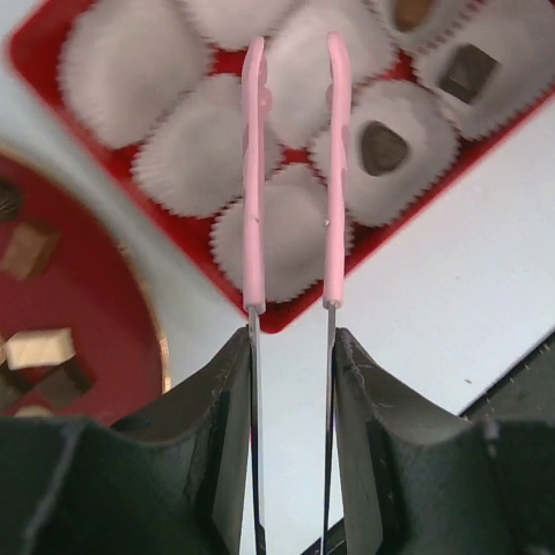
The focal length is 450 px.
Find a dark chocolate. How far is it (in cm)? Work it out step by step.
Location: (471, 68)
Edge pixels: (450, 63), (486, 84)
Apparent size = sqrt((486 - 450)^2 + (84 - 63)^2) = 42 px
Actual size ≈ 2.5 cm
Distance = focal length * actual size / apparent size = 450 * 2.5 / 42 = 26.8 cm
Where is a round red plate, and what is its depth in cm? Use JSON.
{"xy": [88, 294], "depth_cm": 29.9}
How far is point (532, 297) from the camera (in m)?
0.314
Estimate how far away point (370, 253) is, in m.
0.246
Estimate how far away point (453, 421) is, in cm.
7.2
